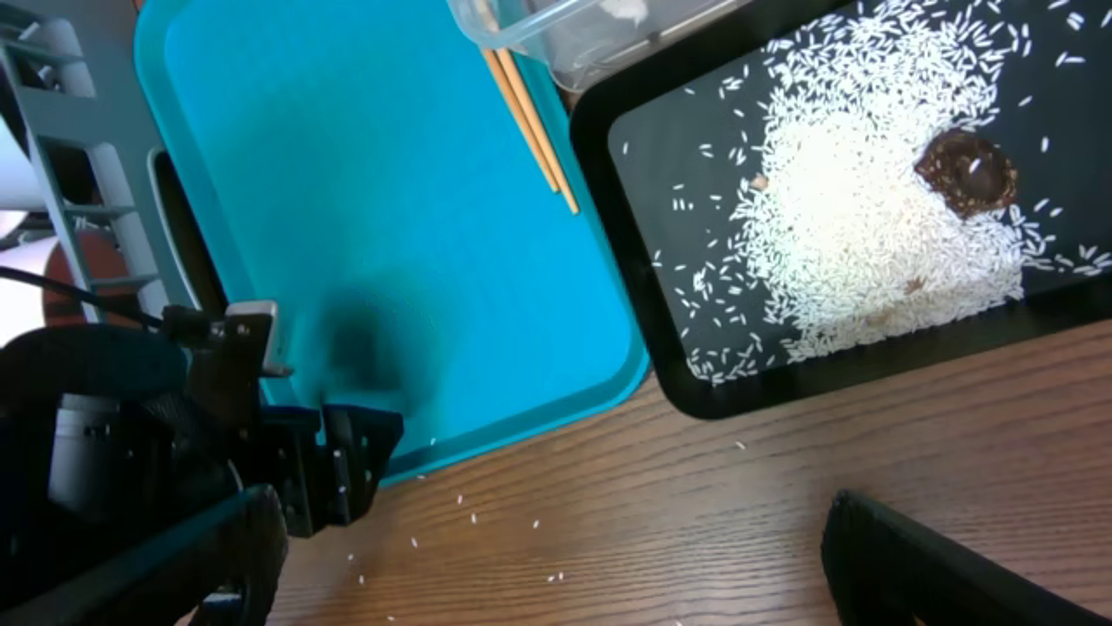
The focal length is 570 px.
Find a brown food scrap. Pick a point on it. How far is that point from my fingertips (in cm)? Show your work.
Where the fingertips would meet: pixel (549, 518), depth: about 9.5 cm
Brown food scrap: pixel (966, 171), depth: about 25.6 cm
Ahead = object depth - fingertip depth = 25.6 - 9.5 = 16.1 cm
Right of the fingertips: about 19.1 cm
Down from the fingertips: about -9.9 cm
Straight-line distance = sqrt(ahead^2 + right^2 + down^2) = sqrt(16.1^2 + 19.1^2 + (-9.9)^2) = 26.9 cm
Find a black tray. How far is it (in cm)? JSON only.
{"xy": [1067, 301], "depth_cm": 25.7}
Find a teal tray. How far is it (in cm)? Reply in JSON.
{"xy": [384, 219], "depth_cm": 39.4}
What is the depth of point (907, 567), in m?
0.073
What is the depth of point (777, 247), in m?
0.304
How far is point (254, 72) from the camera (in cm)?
41.8
